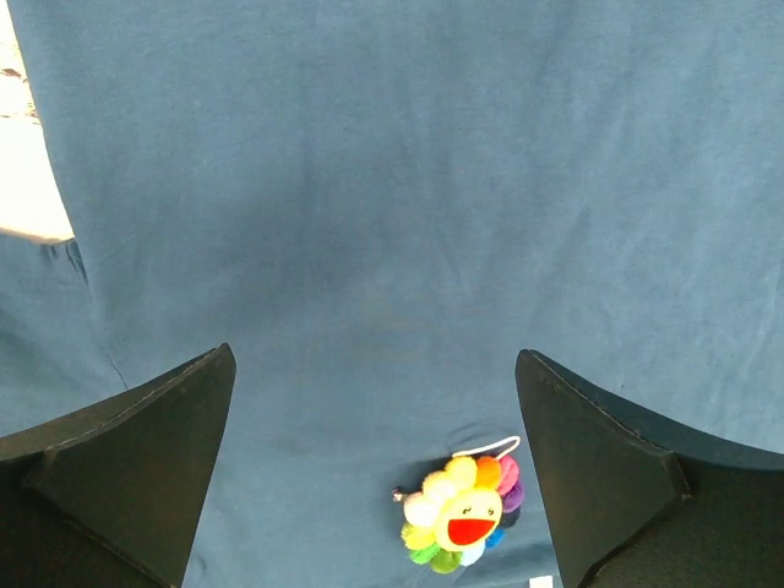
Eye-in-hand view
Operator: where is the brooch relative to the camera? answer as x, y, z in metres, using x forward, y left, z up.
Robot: (0.240, -0.034, -0.105)
